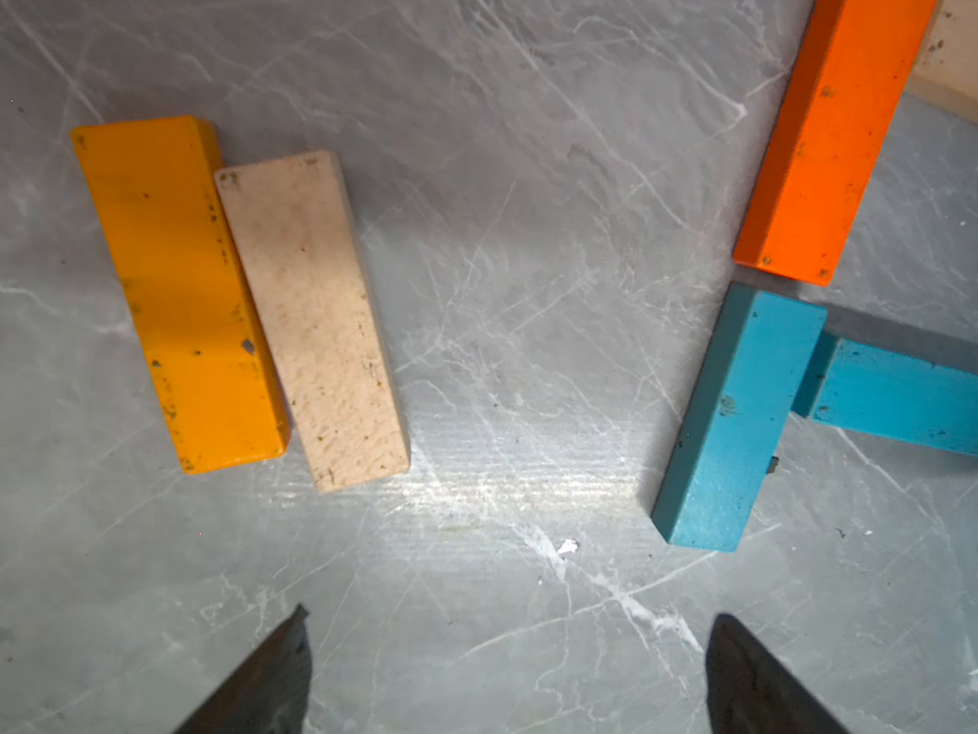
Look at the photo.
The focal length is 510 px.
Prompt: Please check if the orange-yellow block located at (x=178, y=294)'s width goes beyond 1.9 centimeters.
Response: Yes.

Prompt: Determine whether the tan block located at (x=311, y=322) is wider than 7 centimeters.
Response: No.

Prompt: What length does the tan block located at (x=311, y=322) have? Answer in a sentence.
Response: In the real world, the longest dimension of the tan block located at (x=311, y=322) is about 8.8 centimeters.

